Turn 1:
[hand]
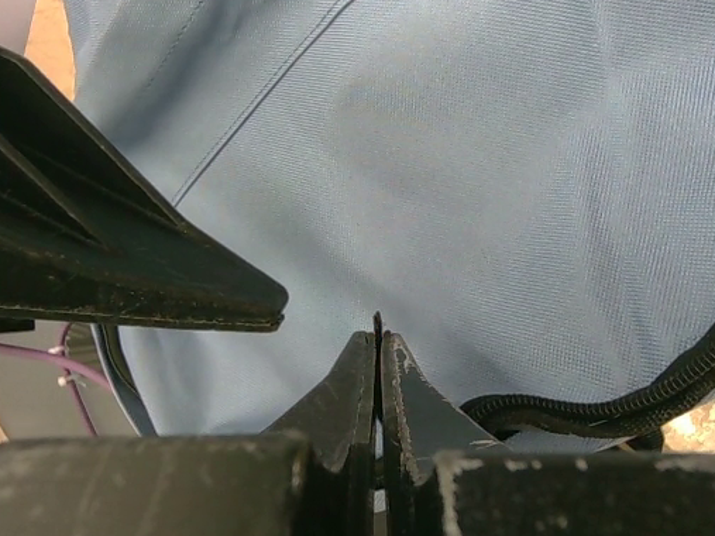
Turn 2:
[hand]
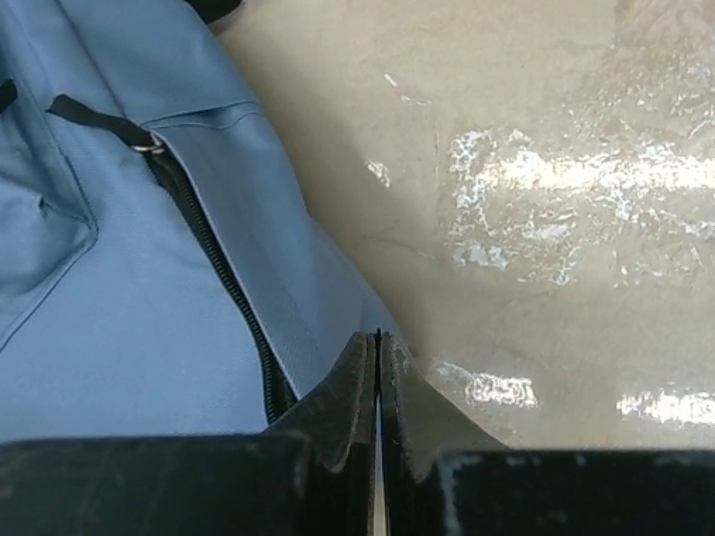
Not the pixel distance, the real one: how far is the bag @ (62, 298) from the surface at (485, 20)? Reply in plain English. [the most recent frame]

Somewhere around 24.5 cm.

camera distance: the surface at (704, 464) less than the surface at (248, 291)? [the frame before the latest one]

Yes

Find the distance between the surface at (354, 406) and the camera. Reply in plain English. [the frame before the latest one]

9.2 cm from the camera.

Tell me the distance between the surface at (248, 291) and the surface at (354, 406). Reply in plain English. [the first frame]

Somewhere around 3.8 cm.

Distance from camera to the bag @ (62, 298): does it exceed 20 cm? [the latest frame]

Yes

